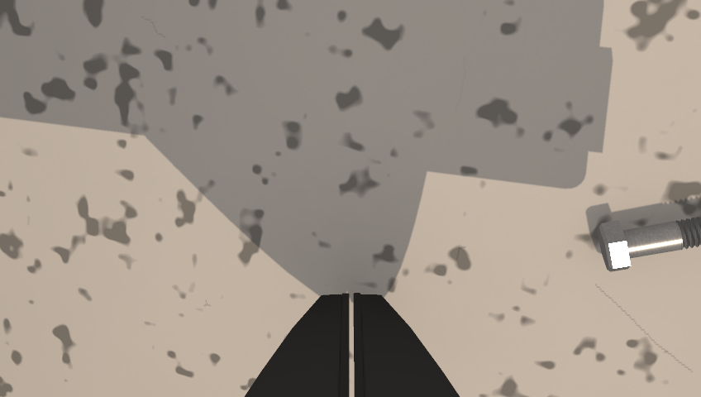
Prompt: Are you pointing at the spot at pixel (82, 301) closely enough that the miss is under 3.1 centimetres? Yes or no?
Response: no

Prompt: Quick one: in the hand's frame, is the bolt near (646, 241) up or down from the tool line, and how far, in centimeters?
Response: 2 centimetres up

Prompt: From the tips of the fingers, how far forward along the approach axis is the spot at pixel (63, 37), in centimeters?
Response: 2 centimetres

